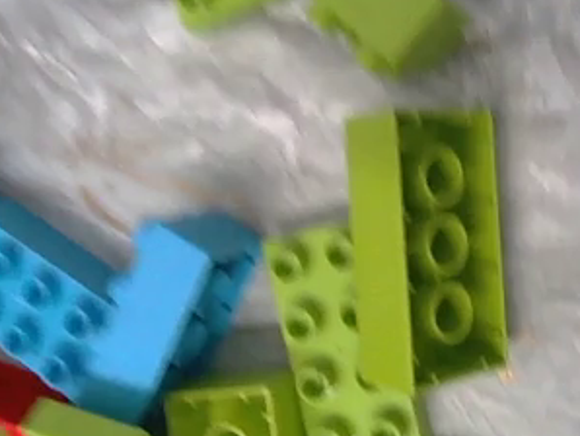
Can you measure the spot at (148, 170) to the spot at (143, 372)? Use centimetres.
About 6.3 centimetres, straight-line.

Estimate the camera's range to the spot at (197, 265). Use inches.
I'd say 7.6 inches.

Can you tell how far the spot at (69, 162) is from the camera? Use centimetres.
About 24.7 centimetres.

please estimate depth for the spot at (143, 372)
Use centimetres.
Its depth is about 20.3 centimetres.

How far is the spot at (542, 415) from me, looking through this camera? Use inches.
The camera is 7.5 inches from the spot at (542, 415).

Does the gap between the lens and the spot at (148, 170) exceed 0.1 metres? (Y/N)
Y

